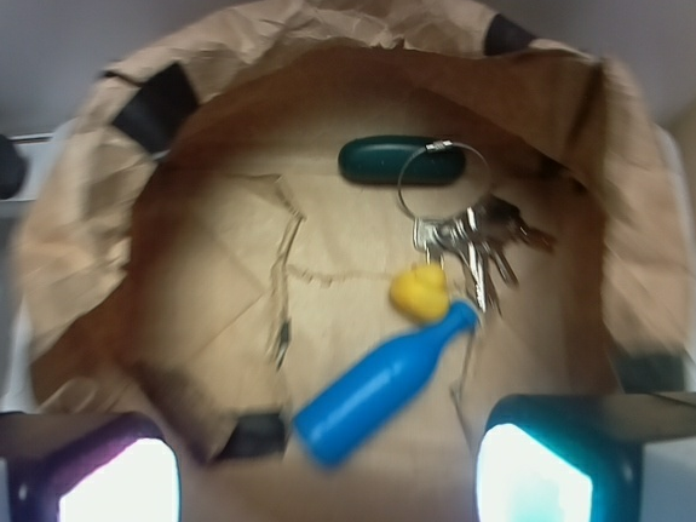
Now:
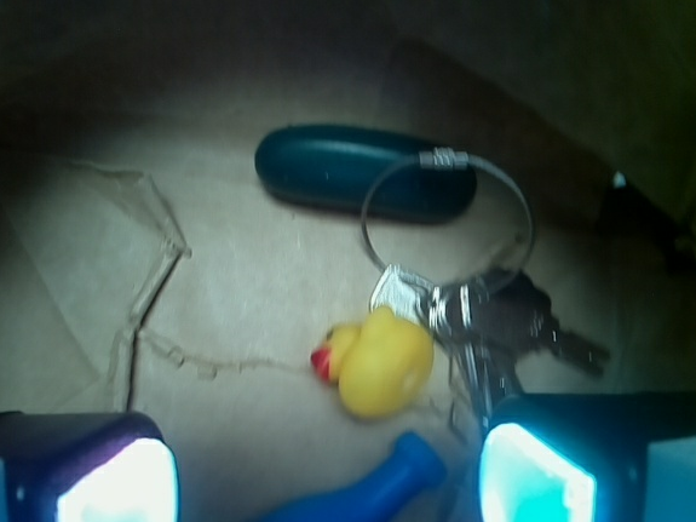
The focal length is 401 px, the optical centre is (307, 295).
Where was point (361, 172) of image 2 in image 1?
[400, 160]
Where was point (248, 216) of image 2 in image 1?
[336, 193]
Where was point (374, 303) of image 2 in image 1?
[415, 233]
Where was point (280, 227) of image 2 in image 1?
[355, 197]
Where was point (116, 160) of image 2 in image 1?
[253, 169]
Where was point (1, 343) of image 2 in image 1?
[202, 281]
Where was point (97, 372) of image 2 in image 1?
[264, 289]
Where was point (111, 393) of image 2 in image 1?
[274, 300]
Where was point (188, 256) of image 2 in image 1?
[305, 219]
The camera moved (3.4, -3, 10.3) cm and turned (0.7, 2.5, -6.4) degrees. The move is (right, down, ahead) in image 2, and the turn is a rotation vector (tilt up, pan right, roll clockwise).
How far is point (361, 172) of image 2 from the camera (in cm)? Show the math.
In image 1: (400, 160)
Lens distortion: small
Without the rotation = (400, 160) rotated by (-0.7, -2.5, 6.4) degrees = (395, 177)
Disparity in x = 395 - 361 = 34 px
Pixels from centre = 395 - 307 = 88 px
Depth = (focal length · move right - pixels from centre · move ahead) / disparity = (401 · 3.4 - 88 · 10.3) / 34 = (1363.4 - 906.4) / 34 = 457 / 34 = 13.4 cm
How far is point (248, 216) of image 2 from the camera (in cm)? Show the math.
In image 1: (336, 193)
Lens distortion: small
Without the rotation = (336, 193) rotated by (-0.7, -2.5, 6.4) degrees = (329, 201)
Disparity in x = 329 - 248 = 81 px
Pixels from centre = 329 - 307 = 22 px
Depth = (focal length · move right - pixels from centre · move ahead) / disparity = (401 · 3.4 - 22 · 10.3) / 81 = (1363.4 - 226.6) / 81 = 1136.8 / 81 = 14.0 cm
